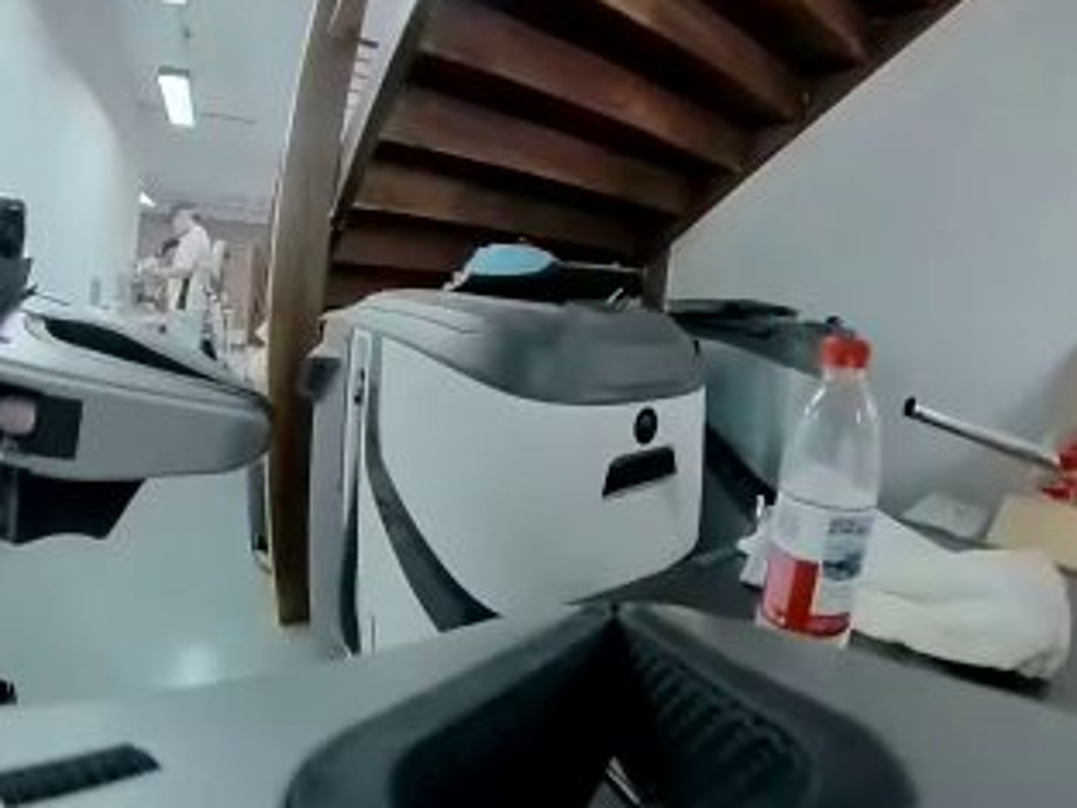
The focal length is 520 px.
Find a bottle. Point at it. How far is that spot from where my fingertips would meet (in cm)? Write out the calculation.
Where the fingertips would meet: at (585, 599), depth ≈ 10.7 cm
Bottle: at (827, 479), depth ≈ 29.8 cm
Forward = object depth - fingertip depth = 29.8 - 10.7 = 19.1 cm
Right of the fingertips ≈ 13.5 cm
Down from the fingertips ≈ 2.2 cm
Distance = sqrt(forward^2 + right^2 + down^2) = sqrt(19.1^2 + 13.5^2 + 2.2^2) = 23.5 cm
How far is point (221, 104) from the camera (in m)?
3.283
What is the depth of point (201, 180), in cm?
366.5
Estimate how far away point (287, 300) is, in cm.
131.4
